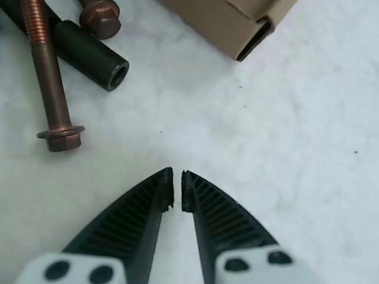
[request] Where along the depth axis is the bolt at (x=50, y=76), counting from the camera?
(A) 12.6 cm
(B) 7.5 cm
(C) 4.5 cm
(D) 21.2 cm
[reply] A
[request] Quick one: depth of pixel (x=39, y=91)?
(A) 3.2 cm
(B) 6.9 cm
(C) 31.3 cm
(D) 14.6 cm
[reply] D
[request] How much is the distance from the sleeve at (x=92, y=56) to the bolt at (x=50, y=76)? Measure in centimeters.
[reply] 2.2 cm
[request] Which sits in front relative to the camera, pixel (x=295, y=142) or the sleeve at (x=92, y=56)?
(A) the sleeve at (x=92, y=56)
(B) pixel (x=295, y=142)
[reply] A
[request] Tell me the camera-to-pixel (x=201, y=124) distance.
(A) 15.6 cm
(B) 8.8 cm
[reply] A
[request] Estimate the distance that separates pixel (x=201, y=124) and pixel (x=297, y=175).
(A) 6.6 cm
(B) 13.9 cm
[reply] A
